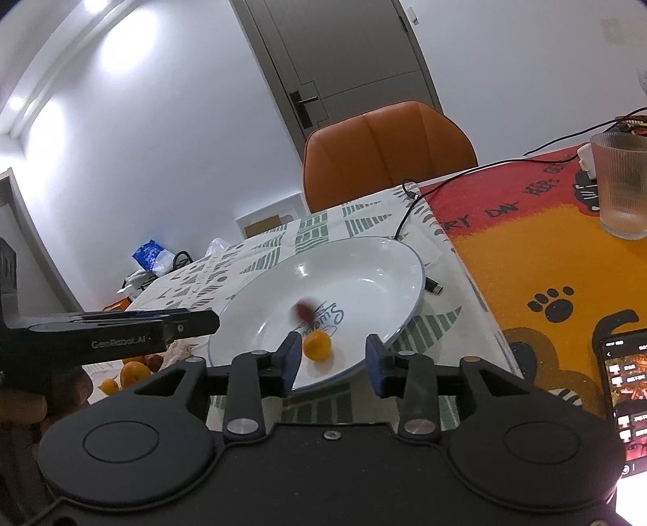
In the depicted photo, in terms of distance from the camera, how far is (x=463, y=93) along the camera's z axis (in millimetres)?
1172

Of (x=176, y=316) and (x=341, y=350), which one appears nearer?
(x=176, y=316)

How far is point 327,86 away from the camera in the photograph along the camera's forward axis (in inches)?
59.16

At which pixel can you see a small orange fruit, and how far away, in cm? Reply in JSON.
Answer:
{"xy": [318, 345], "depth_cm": 23.7}

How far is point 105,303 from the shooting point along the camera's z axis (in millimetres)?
2249

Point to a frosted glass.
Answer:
[623, 186]

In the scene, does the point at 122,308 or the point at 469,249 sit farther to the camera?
the point at 122,308

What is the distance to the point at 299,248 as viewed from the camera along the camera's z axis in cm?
47.3

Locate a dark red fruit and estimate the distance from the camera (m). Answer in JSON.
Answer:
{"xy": [304, 310], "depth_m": 0.308}

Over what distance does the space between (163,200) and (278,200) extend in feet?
2.746

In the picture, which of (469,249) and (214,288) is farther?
(214,288)

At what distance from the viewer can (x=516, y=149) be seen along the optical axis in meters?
0.942

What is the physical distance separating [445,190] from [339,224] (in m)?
0.193

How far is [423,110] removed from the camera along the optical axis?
75.1 cm

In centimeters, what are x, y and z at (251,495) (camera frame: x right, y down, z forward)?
(-1.3, 3.7, 3.8)

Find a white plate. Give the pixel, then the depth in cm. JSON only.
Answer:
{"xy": [388, 259], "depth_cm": 29.2}

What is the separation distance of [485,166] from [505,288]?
0.377 meters

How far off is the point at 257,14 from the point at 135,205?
1537mm

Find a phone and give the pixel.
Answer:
(625,389)

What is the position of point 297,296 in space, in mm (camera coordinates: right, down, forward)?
(-38, 33, 337)

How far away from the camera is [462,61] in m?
1.003

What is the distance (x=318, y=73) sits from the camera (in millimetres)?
1465
